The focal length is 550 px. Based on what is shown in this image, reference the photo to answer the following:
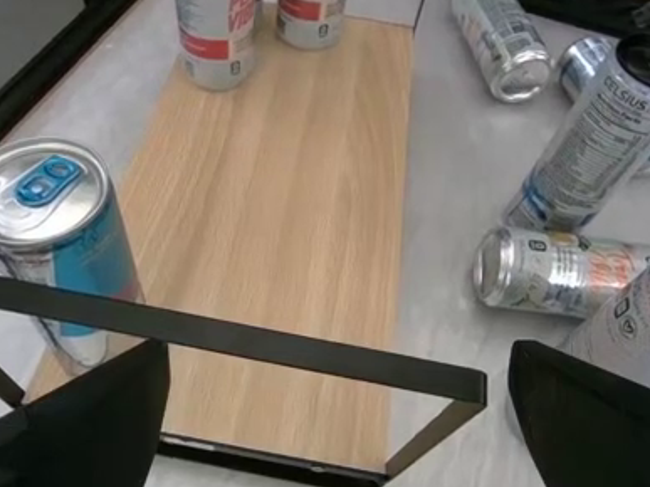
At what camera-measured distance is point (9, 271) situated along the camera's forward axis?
18.8 cm

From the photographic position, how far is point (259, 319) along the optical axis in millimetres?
321

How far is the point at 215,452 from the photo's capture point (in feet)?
0.985

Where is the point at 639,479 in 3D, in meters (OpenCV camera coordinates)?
(0.042, 0.031, 0.074)

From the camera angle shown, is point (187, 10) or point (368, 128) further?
point (368, 128)

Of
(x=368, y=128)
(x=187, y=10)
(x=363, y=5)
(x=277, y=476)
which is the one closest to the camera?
(x=277, y=476)

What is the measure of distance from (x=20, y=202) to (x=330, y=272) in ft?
0.655

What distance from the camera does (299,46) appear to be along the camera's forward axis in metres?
0.473

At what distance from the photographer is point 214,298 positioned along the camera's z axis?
0.325 metres

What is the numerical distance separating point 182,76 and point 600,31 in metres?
0.478

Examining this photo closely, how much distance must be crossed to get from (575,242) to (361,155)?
0.159 meters

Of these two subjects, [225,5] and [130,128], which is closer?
[225,5]

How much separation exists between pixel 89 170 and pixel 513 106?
44.8 centimetres

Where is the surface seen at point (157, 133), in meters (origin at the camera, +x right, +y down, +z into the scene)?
(-0.125, -0.081, 0.398)

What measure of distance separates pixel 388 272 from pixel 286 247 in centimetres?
6.8

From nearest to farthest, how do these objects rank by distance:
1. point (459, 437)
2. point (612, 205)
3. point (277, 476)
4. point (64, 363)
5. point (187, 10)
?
point (64, 363) → point (277, 476) → point (459, 437) → point (187, 10) → point (612, 205)

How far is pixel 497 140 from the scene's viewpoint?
0.513 meters

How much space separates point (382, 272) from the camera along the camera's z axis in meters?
0.355

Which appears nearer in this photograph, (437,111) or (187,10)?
(187,10)

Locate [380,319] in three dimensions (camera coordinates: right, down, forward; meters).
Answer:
(0.033, 0.047, 0.334)

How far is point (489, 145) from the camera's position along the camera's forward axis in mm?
506

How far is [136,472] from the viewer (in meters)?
0.086

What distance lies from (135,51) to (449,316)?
0.380 m
